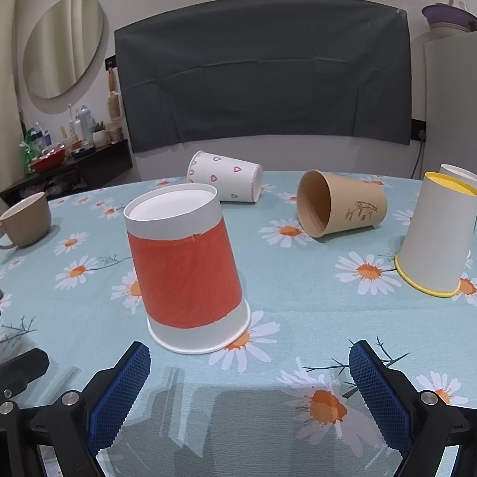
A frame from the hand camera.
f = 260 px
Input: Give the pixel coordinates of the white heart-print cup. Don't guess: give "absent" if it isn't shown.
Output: [226, 177]
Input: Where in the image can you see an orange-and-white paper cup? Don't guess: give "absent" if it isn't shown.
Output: [188, 270]
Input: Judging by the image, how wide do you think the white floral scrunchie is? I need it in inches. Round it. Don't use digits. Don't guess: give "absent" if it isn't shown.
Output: absent
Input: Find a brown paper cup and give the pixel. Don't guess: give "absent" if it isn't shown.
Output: [340, 207]
